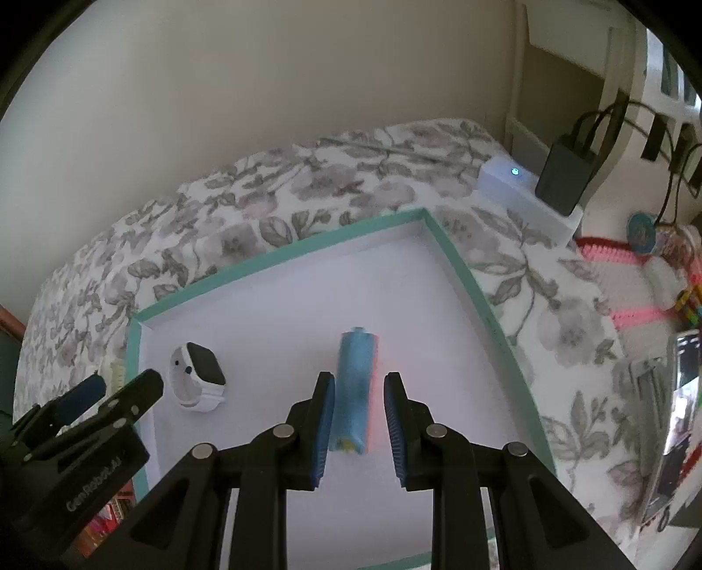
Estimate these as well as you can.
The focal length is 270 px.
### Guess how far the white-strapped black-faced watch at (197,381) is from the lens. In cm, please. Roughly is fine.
16 cm

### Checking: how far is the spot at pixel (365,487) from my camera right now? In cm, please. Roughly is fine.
15 cm

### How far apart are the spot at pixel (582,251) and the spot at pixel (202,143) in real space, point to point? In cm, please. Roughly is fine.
56 cm

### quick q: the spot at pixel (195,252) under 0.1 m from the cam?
No

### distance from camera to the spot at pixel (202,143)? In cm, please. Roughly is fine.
34 cm

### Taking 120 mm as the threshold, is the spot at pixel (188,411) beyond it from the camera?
Yes

